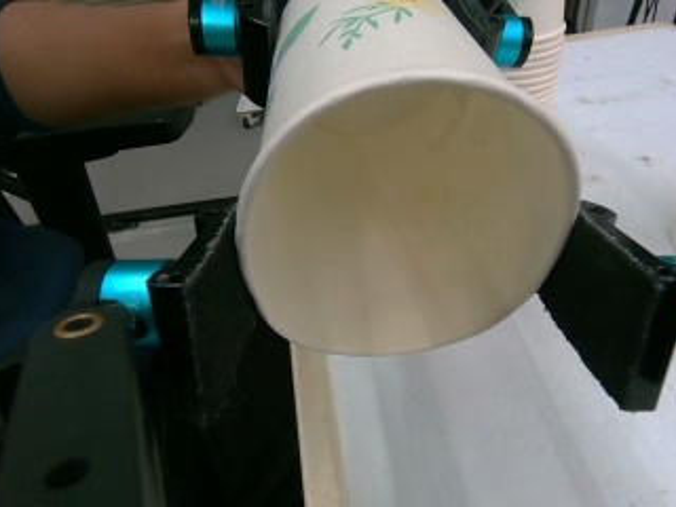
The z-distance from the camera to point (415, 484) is 6.8 inches.
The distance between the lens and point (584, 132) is 14.8 inches.
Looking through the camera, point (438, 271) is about 4.5 inches away.
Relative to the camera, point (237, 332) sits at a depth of 3.5 inches.
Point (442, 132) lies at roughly 4.8 inches from the camera.
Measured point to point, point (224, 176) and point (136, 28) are 53.7 inches apart.
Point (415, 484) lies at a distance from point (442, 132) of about 5.2 inches.
